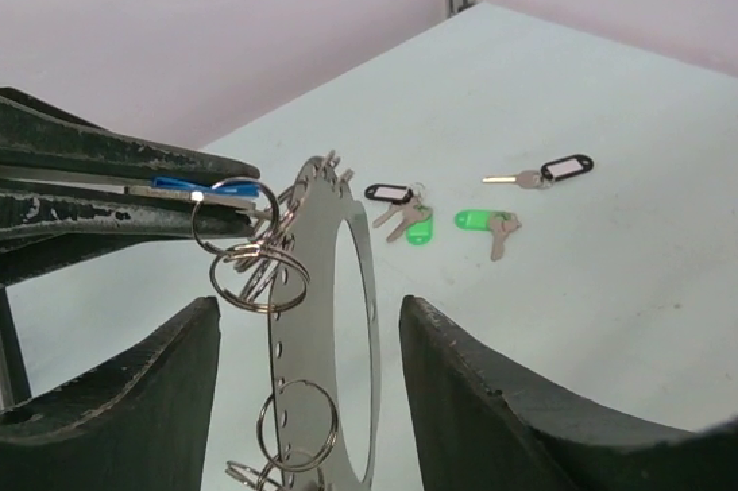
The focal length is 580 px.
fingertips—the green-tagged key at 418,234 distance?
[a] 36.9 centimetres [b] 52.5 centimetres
a
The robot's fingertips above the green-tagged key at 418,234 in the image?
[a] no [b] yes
a
